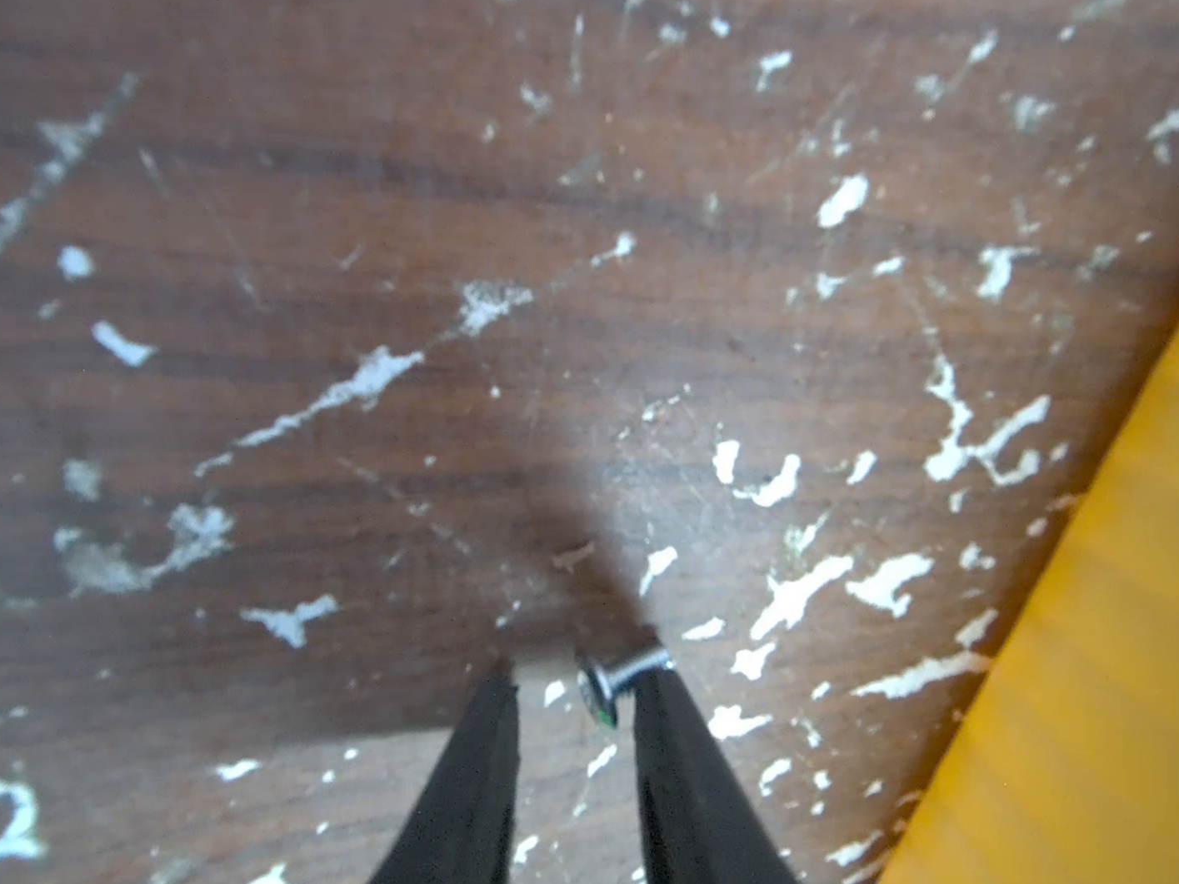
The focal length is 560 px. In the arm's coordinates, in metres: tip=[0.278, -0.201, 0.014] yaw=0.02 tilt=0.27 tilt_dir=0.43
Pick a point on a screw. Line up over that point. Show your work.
Screw: at (603, 682)
Going straight down, the gripper lands at: (563, 683)
Offset right in the picture ≈ 0.006 m
Offset up in the picture ≈ 0.003 m
Picture right, in the arm's axes = (cos(yaw), sin(yaw)) = (cos(0.02), sin(0.02)) = (1.000, 0.020)
Picture up, in the arm's axes = (-sin(yaw), cos(yaw)) = (-0.020, 1.000)
Move = offset right * picture right + offset up * picture up = 0.006 * (1.000, 0.020) + 0.003 * (-0.020, 1.000) = (0.006, 0.003) m
Target = tip + move = (0.278, -0.201) + (0.006, 0.003) = (0.284, -0.198) m
Distance to move = sqrt(0.006^2 + 0.003^2) = 0.007 m
Lined up before moving (within 0.02 m)? 0.007 < 0.02, so yes
